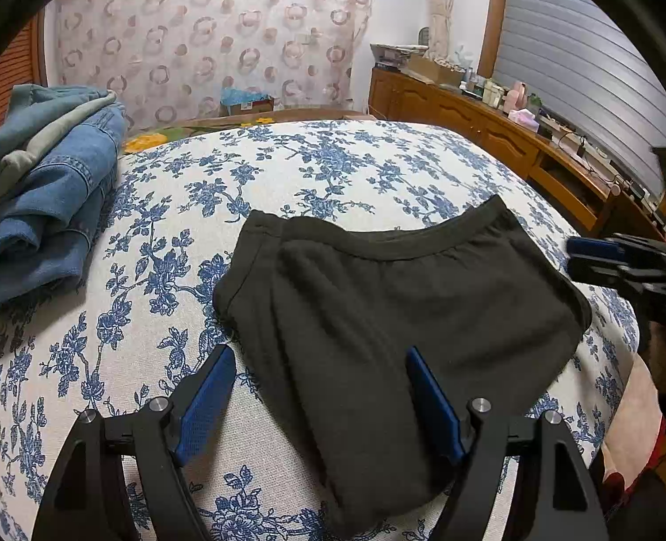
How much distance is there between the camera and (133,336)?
0.115 metres

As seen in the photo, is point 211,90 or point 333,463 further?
point 211,90

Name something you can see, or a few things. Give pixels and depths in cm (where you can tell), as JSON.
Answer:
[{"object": "bed", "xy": [335, 170], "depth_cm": 24.7}, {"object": "cardboard box", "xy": [248, 107], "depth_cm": 147.0}, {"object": "cluttered wooden sideboard", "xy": [495, 121], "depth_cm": 105.7}, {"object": "black pants", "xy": [397, 312], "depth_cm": 13.9}, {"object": "patterned curtain", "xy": [203, 51]}]

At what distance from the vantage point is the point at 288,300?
4.97 inches

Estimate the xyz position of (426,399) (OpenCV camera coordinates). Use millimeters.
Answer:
(35, 47, 90)

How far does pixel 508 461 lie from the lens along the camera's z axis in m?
0.093

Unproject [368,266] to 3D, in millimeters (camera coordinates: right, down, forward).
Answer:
(20, -2, 154)

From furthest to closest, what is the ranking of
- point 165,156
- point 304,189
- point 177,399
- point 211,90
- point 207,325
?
point 211,90
point 165,156
point 304,189
point 207,325
point 177,399

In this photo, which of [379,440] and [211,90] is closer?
[379,440]

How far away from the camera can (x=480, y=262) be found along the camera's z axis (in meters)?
0.170

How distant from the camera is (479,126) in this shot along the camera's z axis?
1.157 meters

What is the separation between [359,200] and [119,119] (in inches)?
10.11

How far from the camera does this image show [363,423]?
9.1 cm

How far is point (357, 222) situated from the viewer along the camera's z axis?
0.196 meters

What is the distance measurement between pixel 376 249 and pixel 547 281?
0.478ft

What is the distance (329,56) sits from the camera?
1.546 meters

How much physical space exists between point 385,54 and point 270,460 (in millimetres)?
2344

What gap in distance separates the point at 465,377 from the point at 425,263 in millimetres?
74
